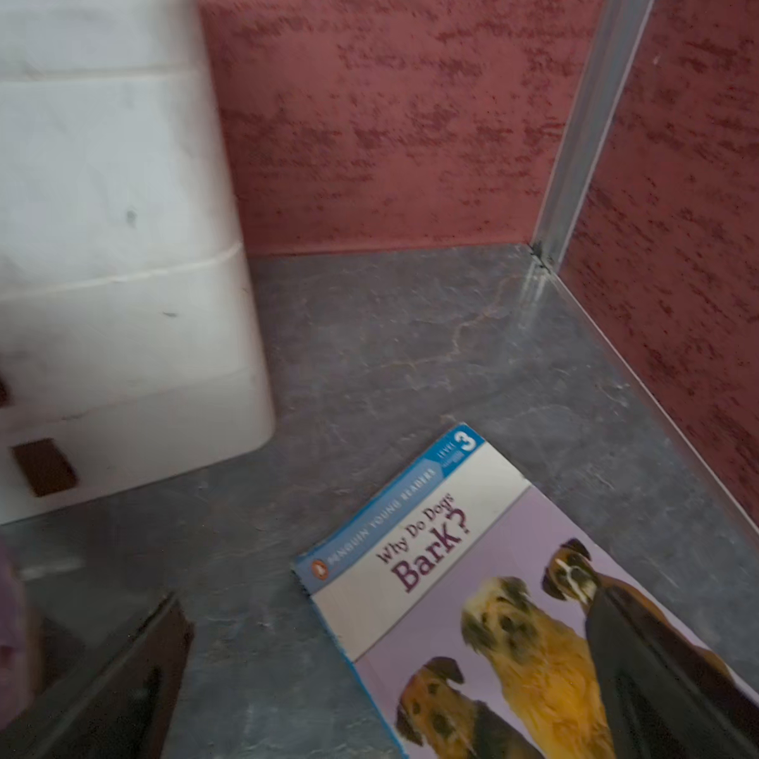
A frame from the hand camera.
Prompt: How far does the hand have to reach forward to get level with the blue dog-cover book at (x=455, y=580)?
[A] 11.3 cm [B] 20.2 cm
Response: A

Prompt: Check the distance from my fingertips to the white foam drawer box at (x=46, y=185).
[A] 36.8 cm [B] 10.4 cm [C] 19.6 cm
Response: C

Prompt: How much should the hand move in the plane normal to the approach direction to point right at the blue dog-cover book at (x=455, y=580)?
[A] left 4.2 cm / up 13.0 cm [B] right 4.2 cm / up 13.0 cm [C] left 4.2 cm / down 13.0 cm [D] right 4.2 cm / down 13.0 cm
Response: D

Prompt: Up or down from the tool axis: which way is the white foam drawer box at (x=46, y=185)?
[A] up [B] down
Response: A

